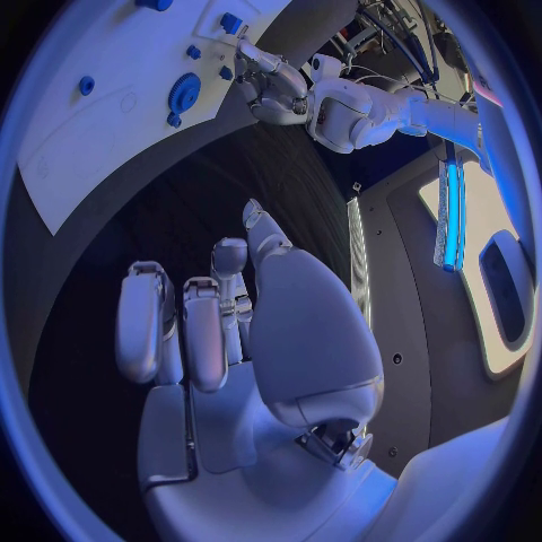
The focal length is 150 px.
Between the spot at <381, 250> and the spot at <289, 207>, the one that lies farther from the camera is the spot at <381, 250>.
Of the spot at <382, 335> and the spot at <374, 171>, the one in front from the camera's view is the spot at <382, 335>.
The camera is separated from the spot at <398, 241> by 1.4 m.
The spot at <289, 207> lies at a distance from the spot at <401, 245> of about 1.4 m.
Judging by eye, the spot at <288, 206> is 1.1 m from the camera.
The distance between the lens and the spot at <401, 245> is 1.4 m.
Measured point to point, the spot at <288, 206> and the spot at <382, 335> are 1.2 m apart.
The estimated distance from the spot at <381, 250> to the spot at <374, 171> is 1.6 m.
